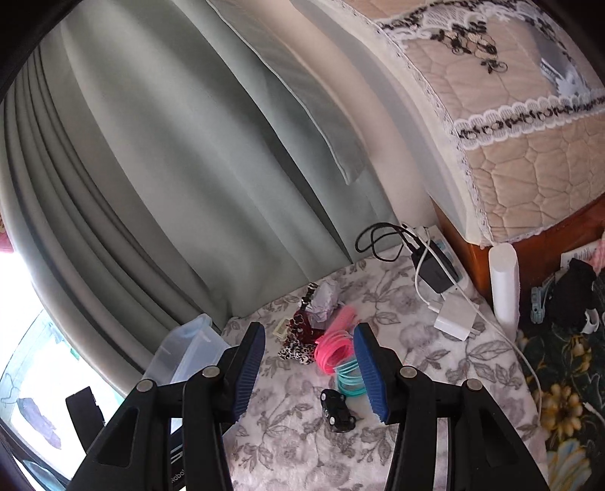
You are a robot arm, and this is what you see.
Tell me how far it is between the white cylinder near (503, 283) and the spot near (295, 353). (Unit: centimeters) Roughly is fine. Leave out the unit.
32
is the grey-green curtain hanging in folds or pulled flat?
it's hanging in loose folds.
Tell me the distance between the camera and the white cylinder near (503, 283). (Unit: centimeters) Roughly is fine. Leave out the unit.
19
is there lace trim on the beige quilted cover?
yes, white lace trim.
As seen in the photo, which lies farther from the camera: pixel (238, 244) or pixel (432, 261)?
pixel (238, 244)
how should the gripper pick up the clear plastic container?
grip it gently by the rim or a side wall so the thin plastic doesn't bend or crack.
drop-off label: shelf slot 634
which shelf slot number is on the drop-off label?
the label says shelf slot 634.
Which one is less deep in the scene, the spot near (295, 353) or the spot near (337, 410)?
spot near (337, 410)
